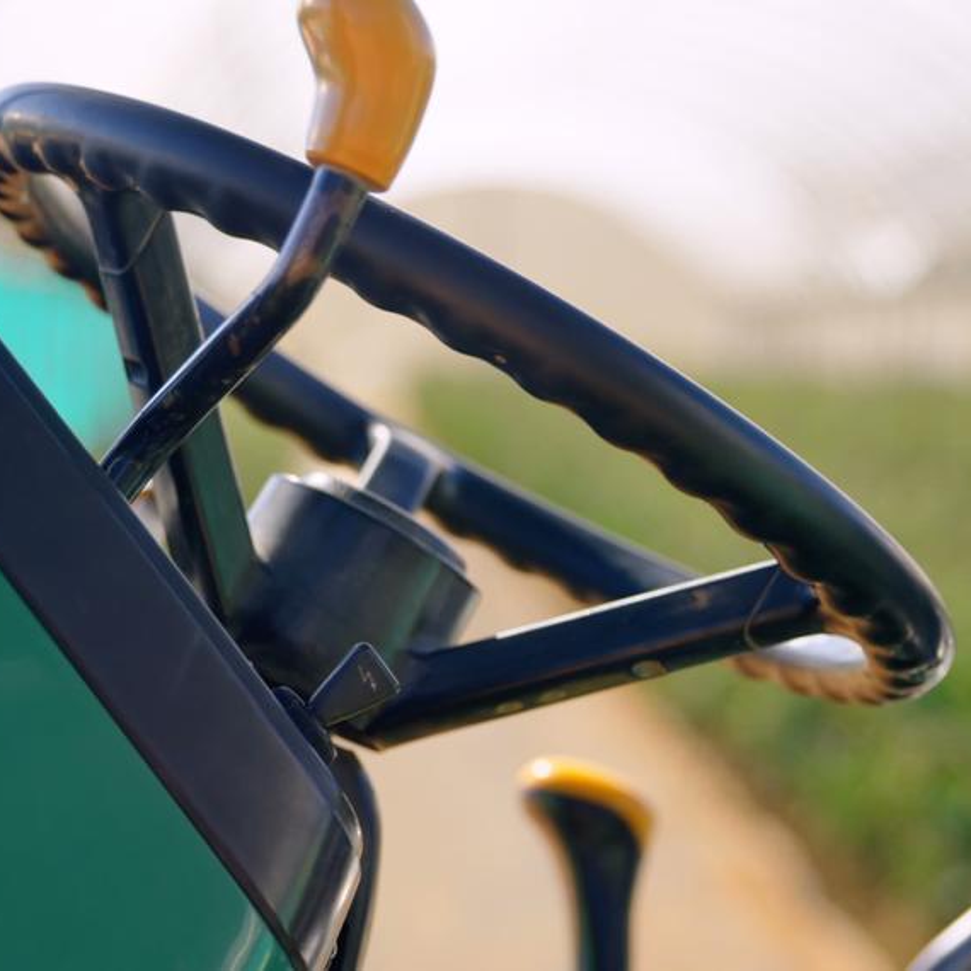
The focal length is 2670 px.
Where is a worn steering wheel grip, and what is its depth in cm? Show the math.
Location: (517, 350)
Endpoints: (2, 92), (951, 637)
Size in the image = sqrt((951 - 2)^2 + (637 - 92)^2) = 1094 px
True size ≈ 35.4 cm
Distance = focal length * true size / size in the image = 2670 * 35.4 / 1094 = 86.4 cm
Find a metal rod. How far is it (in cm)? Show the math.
Location: (591, 651)
Endpoints: (338, 729), (810, 588)
Size in the image = sqrt((810 - 338)^2 + (729 - 588)^2) = 493 px
True size ≈ 17.6 cm
Distance = focal length * true size / size in the image = 2670 * 17.6 / 493 = 95.3 cm
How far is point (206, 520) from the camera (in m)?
0.92
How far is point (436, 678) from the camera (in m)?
0.96
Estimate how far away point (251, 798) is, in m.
0.80
